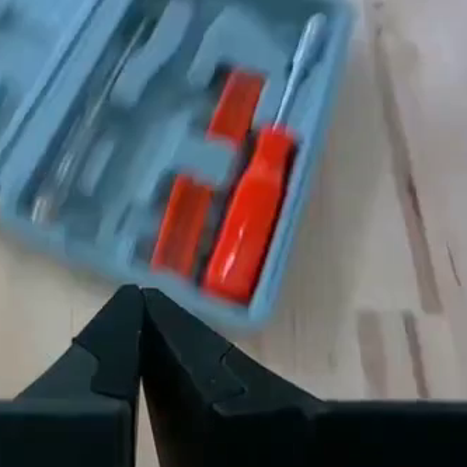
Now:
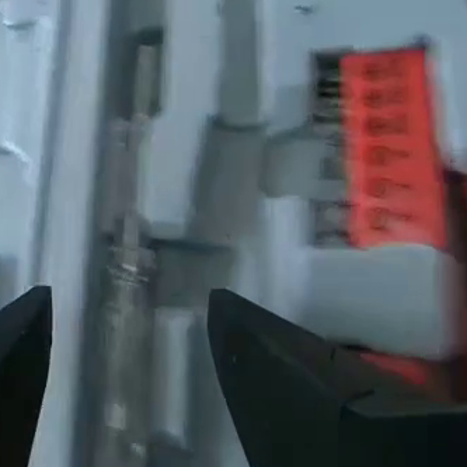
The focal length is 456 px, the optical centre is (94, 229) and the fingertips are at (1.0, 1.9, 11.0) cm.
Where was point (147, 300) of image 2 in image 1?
[93, 139]
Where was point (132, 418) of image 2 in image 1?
[68, 175]
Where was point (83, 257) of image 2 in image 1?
[70, 104]
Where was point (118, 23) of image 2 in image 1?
[137, 1]
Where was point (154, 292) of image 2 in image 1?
[99, 137]
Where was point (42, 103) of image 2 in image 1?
[84, 13]
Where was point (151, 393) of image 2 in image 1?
[83, 169]
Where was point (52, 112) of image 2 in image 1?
[85, 21]
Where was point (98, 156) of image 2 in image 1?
[102, 54]
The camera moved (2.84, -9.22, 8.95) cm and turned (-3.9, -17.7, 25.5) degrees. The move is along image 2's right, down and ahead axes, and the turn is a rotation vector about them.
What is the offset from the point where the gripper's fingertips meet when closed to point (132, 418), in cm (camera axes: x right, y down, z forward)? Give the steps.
In image 1: (68, 175)
Lens distortion: small
With the camera's turn undone = (68, 175) rotated by (3.9, 17.7, -25.5) degrees = (178, 128)
Parallax in y = 128 - 418 = -290 px
Pixels from centre = 128 - 229 = -101 px
Depth = (focal length × move down - pixels from centre × move ahead) / parallax = (456 × (-9.22) - (-101) × 8.95) / (-290) = (-4204.32 - (-903.95)) / (-290) = -3300.37 / (-290) = 11.4 cm
Right of the camera = (x - centre x) × depth / focal length = (132 - 94) × 11.4 / 456 = 0.9 cm
Down from the camera = (y - centre y) × depth / focal length = (418 - 229) × 11.4 / 456 = 4.7 cm
From the fingertips = (right, down, depth) - fingertips = (0.9, 4.7, 11.4) - (1.0, 1.9, 11.0) = (-0.1, 2.8, 0.4) cm
Would closing now pinch that exact spot? no
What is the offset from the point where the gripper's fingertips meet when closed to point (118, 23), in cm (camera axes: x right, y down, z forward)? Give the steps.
In image 1: (137, 1)
Lens distortion: small
With the camera's turn undone = (137, 1) rotated by (3.9, 17.7, -25.5) degrees = (165, -78)
Parallax in y = -78 - 23 = -101 px
Pixels from centre = -78 - 229 = -307 px
Depth = (focal length × move down - pixels from centre × move ahead) / parallax = (456 × (-9.22) - (-307) × 8.95) / (-101) = (-4204.32 - (-2747.65)) / (-101) = -1456.67 / (-101) = 14.4 cm
Right of the camera = (x - centre x) × depth / focal length = (118 - 94) × 14.4 / 456 = 0.8 cm
Down from the camera = (y - centre y) × depth / focal length = (23 - 229) × 14.4 / 456 = -6.5 cm
From the fingertips = (right, down, depth) - fingertips = (0.8, -6.5, 14.4) - (1.0, 1.9, 11.0) = (-0.2, -8.4, 3.4) cm
Would closing now pinch that exact spot? no
